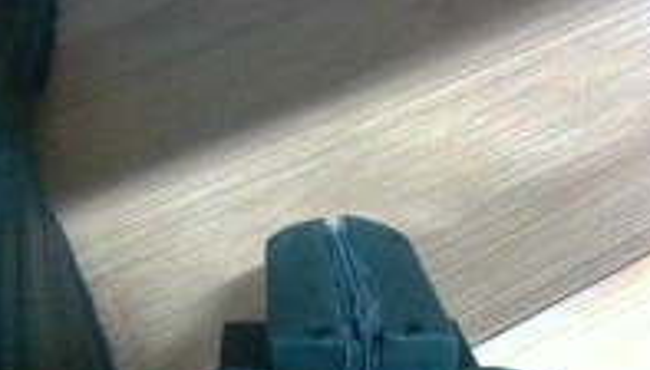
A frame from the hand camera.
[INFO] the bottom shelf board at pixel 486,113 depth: 14.1 centimeters
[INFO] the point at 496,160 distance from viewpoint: 13.5 centimeters
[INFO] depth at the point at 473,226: 12.6 centimeters
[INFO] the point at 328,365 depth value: 7.2 centimeters
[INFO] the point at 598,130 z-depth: 13.9 centimeters
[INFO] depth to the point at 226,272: 12.0 centimeters
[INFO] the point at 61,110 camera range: 14.4 centimeters
